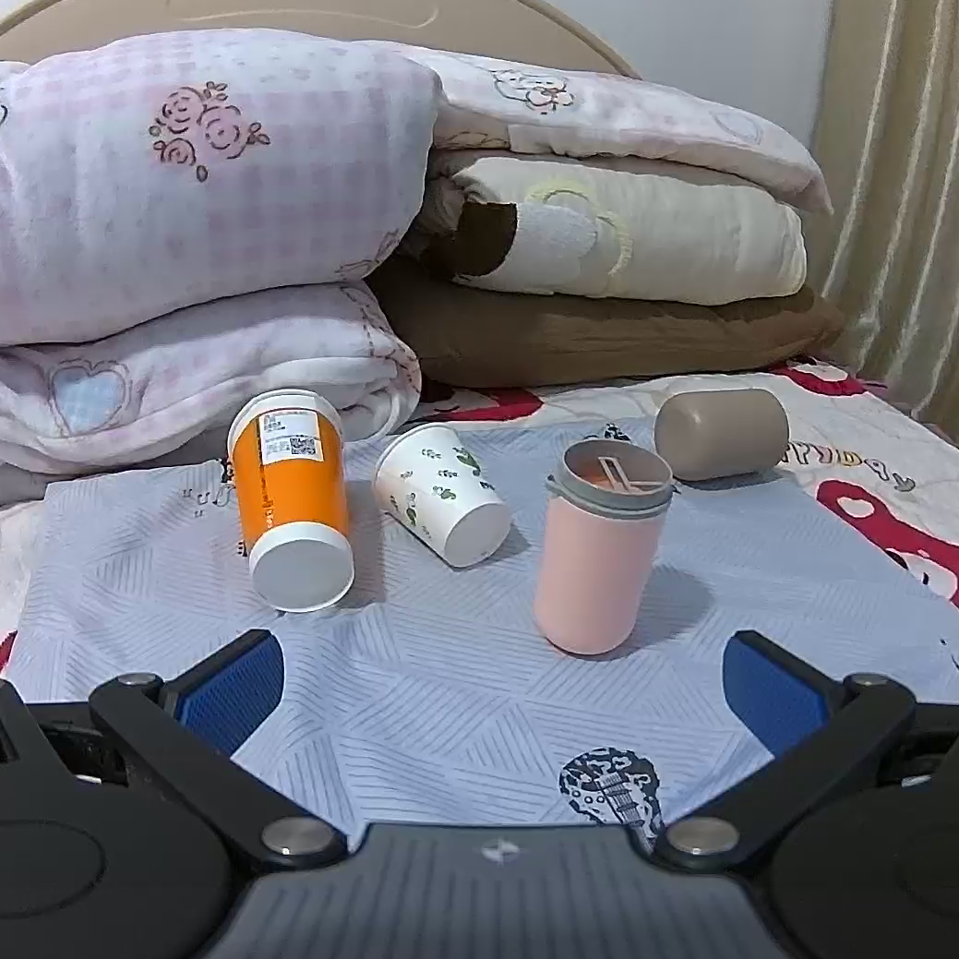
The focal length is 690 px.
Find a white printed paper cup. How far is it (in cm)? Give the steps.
Pixel: (442, 507)
Edge pixels: (390, 448), (503, 541)
Span in pixels = √((503 − 390)² + (541 − 448)²) = 146 px
Physical span ≈ 9.8 cm
Distance from the camera = focal length × physical span ÷ span in pixels = 690 × 9.8 ÷ 146 = 46.3 cm
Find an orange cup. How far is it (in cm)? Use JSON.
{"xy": [292, 501], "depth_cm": 38.1}
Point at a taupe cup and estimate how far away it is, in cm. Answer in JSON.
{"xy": [719, 434], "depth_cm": 55.3}
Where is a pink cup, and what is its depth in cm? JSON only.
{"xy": [599, 557], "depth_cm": 34.9}
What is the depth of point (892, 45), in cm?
100.0
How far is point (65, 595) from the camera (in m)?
0.37
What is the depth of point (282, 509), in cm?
37.8
